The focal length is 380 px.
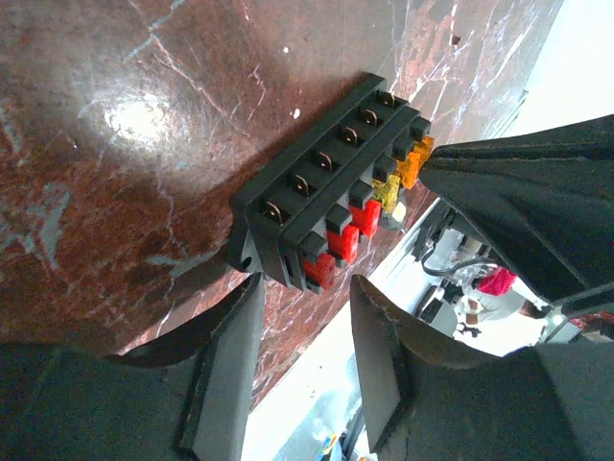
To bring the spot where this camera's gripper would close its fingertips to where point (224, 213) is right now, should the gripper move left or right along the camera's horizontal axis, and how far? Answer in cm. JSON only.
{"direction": "left", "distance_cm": 2.3}

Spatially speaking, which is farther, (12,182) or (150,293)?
(150,293)

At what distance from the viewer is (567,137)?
134 mm

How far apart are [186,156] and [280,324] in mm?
141

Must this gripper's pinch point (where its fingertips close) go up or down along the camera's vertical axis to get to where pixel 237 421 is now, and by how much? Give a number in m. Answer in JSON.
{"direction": "down", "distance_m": 0.033}

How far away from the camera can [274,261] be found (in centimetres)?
14.0

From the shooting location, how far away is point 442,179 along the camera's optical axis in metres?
0.158

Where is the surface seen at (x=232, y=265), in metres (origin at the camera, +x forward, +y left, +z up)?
(0.143, 0.029, -0.013)

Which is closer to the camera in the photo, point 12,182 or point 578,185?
point 12,182

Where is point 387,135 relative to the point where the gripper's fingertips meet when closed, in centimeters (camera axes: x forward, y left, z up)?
(0.4, -3.9, 5.7)

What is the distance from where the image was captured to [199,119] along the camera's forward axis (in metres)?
0.102

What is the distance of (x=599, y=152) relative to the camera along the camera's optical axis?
0.416ft

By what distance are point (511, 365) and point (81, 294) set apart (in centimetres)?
10.1

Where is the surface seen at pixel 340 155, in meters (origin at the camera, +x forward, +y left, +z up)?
(0.146, -0.012, 0.030)

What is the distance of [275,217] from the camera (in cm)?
13.1

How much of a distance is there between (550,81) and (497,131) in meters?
0.138

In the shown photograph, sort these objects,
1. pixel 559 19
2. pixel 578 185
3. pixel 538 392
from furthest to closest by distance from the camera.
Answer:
pixel 559 19 → pixel 578 185 → pixel 538 392

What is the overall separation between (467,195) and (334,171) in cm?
5.8

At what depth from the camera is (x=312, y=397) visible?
37.4 centimetres

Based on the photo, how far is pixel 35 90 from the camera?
0.225ft

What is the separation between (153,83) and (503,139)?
0.133 metres

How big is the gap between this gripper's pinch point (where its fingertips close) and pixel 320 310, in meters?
0.133

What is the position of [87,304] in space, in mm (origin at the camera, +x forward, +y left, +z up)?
(102, 60, -20)

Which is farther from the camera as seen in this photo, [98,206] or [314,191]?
[314,191]

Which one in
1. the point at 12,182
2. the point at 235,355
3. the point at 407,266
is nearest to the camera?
the point at 12,182

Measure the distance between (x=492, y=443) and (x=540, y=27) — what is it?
1.779 ft

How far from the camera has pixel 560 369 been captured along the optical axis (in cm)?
3.2
